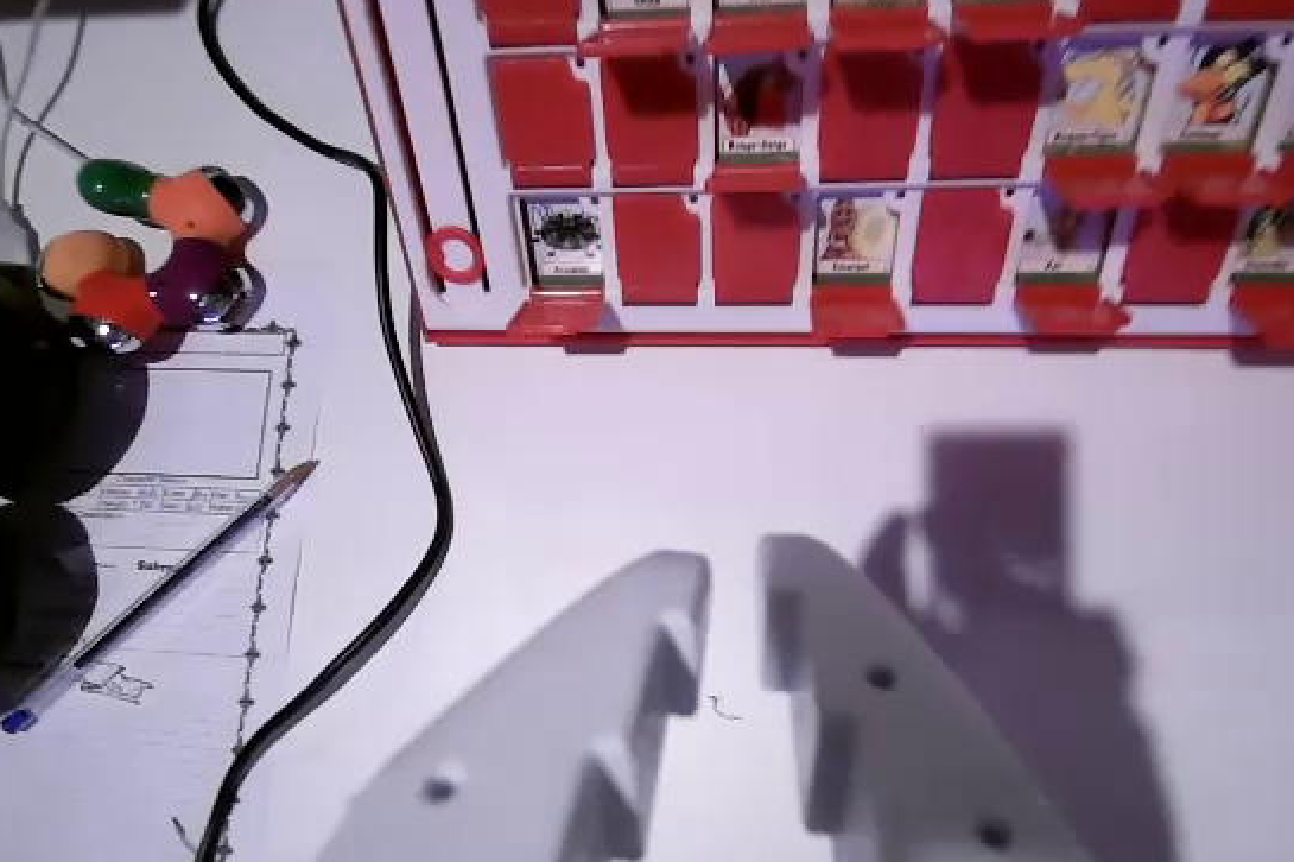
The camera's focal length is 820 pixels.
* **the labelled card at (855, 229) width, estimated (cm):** 2.4
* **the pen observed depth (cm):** 29.5
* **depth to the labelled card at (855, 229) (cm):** 25.5
